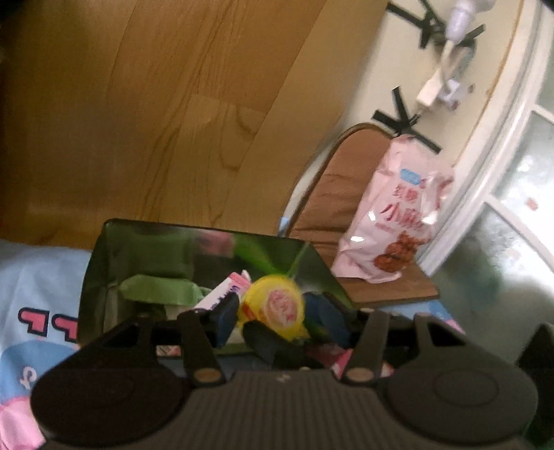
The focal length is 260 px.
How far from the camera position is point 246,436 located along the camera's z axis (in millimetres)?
40

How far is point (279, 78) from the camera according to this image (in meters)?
0.236

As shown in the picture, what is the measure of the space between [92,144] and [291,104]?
0.226 metres

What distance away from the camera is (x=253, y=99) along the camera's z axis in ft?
0.807

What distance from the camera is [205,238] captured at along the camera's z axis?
0.223 m

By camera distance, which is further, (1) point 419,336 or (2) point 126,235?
(2) point 126,235

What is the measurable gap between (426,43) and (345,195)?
29.9cm

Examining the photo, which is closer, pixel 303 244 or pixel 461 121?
pixel 303 244

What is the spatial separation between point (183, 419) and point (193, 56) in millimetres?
268

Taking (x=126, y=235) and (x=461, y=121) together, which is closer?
(x=126, y=235)

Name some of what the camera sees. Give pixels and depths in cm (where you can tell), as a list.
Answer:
- blue cartoon bedsheet (37, 277)
- pink-and-white wrapper (224, 287)
- open dark box (103, 263): 15.5 cm
- wooden headboard (172, 104): 21.7 cm
- pink snack bag (394, 221): 34.5 cm
- yellow-lidded jelly cup (271, 306): 14.7 cm

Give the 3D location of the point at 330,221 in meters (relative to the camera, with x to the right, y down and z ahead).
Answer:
(0.077, -0.028, 0.420)

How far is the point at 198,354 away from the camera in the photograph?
70 millimetres

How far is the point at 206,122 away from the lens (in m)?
0.247

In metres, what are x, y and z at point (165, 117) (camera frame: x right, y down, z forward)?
(-0.121, -0.124, 0.224)

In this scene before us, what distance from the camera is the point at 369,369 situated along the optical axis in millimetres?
60

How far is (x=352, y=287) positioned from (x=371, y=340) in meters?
0.312

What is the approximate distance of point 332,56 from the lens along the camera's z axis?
0.767 feet
